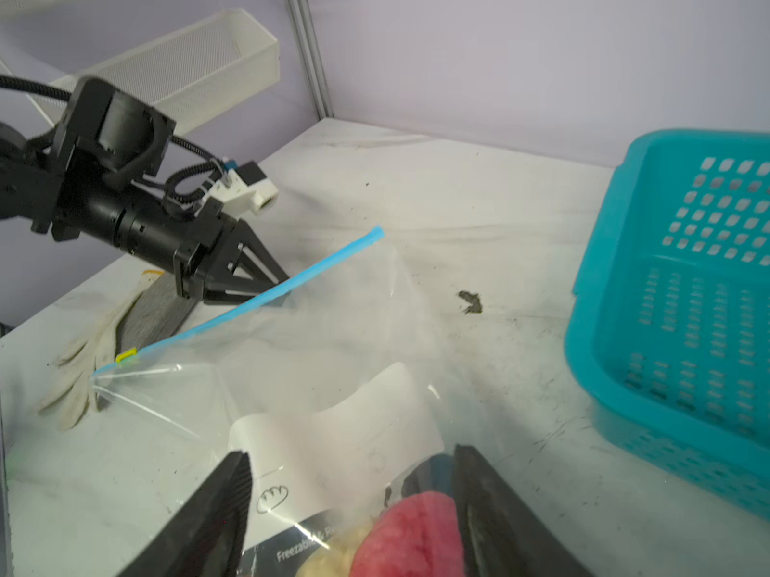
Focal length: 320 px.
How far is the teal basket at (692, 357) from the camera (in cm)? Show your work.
Actual span ≈ 24.9 cm
Opposite edges: (690, 131), (690, 481)
Span in pixels = 481 - 131 = 350 px
Distance from the camera = focal length · actual span / span in pixels = 320 · 24.9 / 350 = 22.8 cm
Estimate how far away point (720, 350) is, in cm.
25.1
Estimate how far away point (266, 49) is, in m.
0.496
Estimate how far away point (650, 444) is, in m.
0.193
